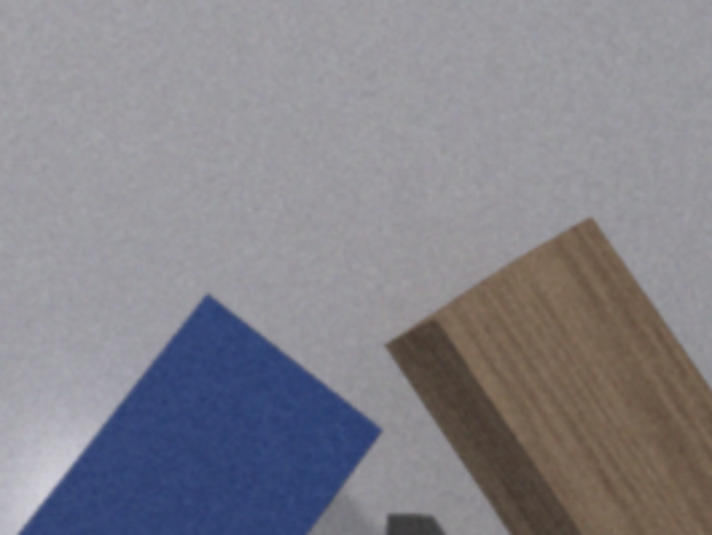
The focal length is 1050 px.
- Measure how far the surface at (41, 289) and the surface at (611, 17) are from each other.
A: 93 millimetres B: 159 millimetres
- B
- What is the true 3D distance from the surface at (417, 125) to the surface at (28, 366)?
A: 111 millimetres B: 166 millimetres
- A
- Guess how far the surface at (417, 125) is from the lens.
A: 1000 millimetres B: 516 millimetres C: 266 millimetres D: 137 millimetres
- C
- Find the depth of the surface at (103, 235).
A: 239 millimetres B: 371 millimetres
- A
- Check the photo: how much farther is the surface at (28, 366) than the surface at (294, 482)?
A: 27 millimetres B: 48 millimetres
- B
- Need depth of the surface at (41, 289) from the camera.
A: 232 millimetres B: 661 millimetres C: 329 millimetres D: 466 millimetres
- A
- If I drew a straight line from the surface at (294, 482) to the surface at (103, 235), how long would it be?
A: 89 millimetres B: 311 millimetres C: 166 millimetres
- A
